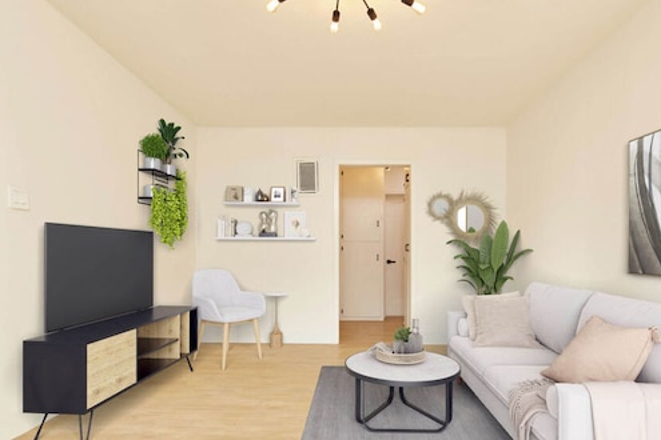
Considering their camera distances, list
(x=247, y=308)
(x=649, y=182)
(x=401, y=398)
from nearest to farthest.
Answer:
(x=649, y=182) → (x=401, y=398) → (x=247, y=308)

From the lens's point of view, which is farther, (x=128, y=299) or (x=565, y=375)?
(x=128, y=299)

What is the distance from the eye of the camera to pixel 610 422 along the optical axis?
1500 mm

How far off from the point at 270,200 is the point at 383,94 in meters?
1.86

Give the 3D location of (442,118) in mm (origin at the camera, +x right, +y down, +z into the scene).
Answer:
(1269, -1143, 4537)

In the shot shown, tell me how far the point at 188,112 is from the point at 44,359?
2987mm

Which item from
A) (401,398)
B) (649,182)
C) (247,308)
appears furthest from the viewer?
(247,308)

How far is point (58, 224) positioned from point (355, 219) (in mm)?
4396

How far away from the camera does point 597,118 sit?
115 inches

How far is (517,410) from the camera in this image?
197 cm

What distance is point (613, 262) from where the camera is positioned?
8.78 feet

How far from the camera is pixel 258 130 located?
502 centimetres

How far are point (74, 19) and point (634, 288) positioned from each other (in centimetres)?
407

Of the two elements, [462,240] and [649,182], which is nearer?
[649,182]

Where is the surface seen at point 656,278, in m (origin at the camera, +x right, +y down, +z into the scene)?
(1.92, 0.34, 2.29)

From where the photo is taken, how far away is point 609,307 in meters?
2.31

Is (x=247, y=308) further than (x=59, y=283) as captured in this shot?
Yes

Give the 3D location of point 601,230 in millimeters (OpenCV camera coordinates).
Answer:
(1951, 74, 2820)

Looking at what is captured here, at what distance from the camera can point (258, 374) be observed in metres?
3.66

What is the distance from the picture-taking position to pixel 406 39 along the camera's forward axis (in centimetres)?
288

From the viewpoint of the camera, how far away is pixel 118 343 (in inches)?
103

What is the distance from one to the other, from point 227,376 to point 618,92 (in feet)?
12.3

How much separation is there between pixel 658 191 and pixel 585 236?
0.83m
